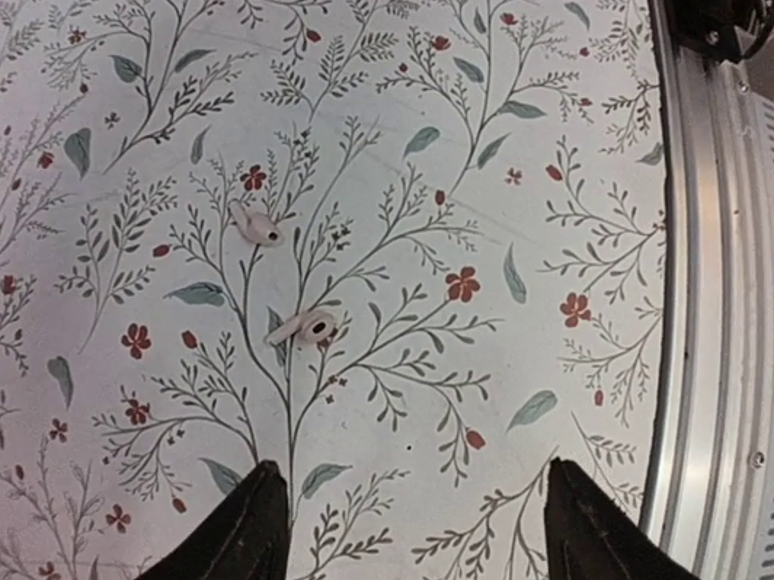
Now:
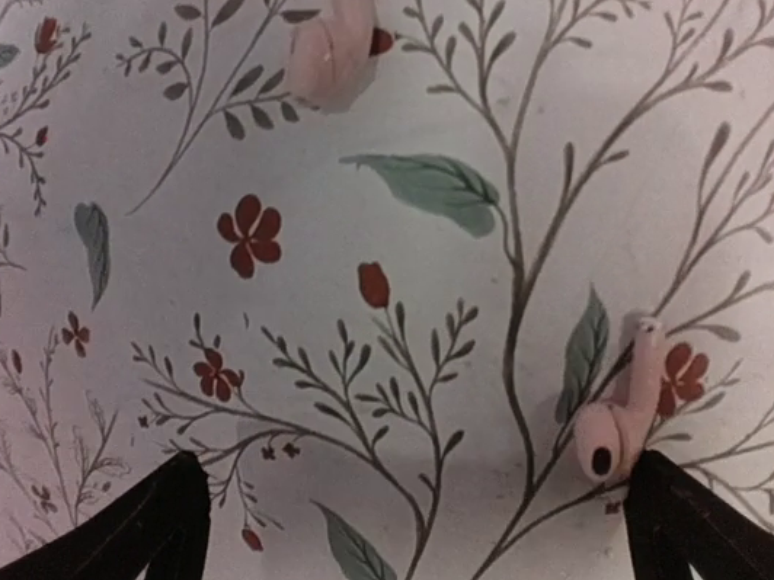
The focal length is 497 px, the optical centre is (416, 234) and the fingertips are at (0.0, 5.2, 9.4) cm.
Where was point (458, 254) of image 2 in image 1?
[215, 315]
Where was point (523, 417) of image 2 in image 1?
[266, 370]
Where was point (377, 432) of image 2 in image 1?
[212, 403]
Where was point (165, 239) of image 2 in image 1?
[98, 357]
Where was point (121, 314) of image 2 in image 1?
[83, 404]
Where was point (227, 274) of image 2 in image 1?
[130, 360]
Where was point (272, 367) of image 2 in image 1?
[160, 394]
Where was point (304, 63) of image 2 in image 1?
[139, 265]
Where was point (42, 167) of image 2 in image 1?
[22, 350]
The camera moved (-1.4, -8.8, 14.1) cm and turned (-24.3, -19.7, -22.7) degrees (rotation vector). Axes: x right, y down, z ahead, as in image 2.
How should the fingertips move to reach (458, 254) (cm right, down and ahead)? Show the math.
In image 1: (215, 315)
Lens distortion: small
With the camera's turn undone = (215, 315) rotated by (24.3, 19.7, 22.7) degrees = (416, 56)
Parallax in y = 56 - 254 = -198 px
Pixels from centre = 56 - 234 = -178 px
Depth = (focal length * move down - pixels from centre * move ahead) / parallax = (497 * (-8.8) - (-178) * 14.1) / (-198) = (-4373.6 - (-2509.8)) / (-198) = -1863.8 / (-198) = 9.4 cm
Right of the camera = (x - centre x) * depth / focal length = (458 - 416) * 9.4 / 497 = 0.8 cm
Down from the camera = (y - centre y) * depth / focal length = (254 - 234) * 9.4 / 497 = 0.4 cm
Offset = (right, down, depth) - fingertips = (0.8, 0.4, 9.4) - (0.0, 5.2, 9.4) = (0.8, -4.8, 0.0) cm
Between the fingers? no
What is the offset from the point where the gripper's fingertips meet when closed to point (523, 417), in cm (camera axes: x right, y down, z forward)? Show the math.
In image 1: (266, 370)
Lens distortion: small
With the camera's turn undone = (266, 370) rotated by (24.3, 19.7, 22.7) degrees = (443, 126)
Parallax in y = 126 - 417 = -291 px
Pixels from centre = 126 - 234 = -108 px
Depth = (focal length * move down - pixels from centre * move ahead) / parallax = (497 * (-8.8) - (-108) * 14.1) / (-291) = (-4373.6 - (-1522.8)) / (-291) = -2850.8 / (-291) = 9.8 cm
Right of the camera: about 2.2 cm
Down from the camera: about 3.9 cm
Offset = (right, down, depth) - fingertips = (2.2, 3.9, 9.8) - (0.0, 5.2, 9.4) = (2.2, -1.3, 0.4) cm
Between the fingers? maybe
